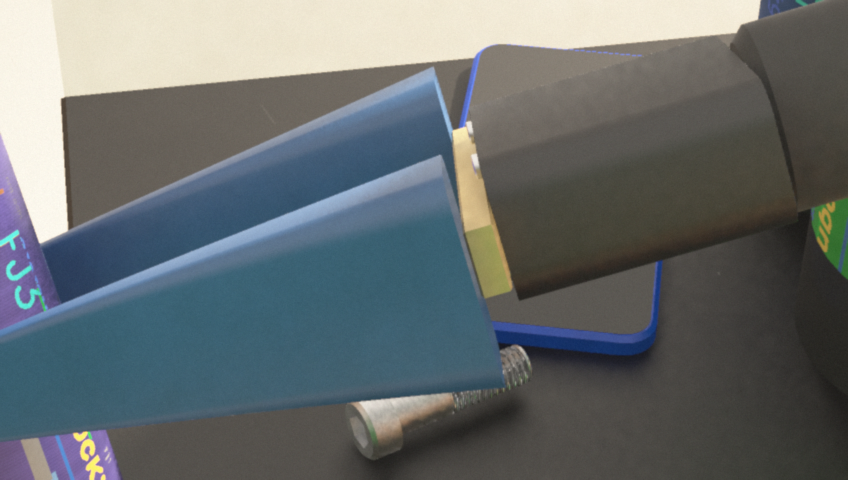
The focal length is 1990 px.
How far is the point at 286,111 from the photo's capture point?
68.9cm

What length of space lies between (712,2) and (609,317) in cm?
47.3

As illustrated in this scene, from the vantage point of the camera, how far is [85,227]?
0.451 metres

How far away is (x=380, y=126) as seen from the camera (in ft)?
1.460

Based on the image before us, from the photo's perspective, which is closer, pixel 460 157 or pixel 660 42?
pixel 460 157

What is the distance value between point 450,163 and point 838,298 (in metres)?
0.171

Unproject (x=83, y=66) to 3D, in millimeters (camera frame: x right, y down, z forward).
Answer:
(-170, -87, 996)

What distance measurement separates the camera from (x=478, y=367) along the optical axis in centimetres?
35.5

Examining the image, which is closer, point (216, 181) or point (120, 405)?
point (120, 405)

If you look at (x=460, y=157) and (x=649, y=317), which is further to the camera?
(x=649, y=317)

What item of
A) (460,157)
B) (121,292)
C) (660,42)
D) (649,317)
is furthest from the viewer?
(660,42)

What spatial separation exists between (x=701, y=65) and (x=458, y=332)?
8.9 centimetres

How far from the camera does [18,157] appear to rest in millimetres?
1955

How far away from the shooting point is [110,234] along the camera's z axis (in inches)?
17.73

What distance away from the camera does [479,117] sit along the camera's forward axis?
42.1 cm

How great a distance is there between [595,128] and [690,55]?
1.91 inches

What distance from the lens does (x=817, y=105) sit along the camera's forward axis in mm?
389

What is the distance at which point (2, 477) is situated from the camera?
0.398m

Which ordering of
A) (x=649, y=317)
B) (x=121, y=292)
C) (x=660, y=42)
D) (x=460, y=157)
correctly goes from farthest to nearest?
1. (x=660, y=42)
2. (x=649, y=317)
3. (x=460, y=157)
4. (x=121, y=292)

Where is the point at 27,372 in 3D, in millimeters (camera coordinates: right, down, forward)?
(-75, 25, 376)

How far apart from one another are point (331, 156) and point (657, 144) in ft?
0.315

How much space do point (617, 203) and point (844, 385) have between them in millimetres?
229

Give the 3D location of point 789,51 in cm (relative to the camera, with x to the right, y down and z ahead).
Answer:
(7.2, -3.7, 39.2)
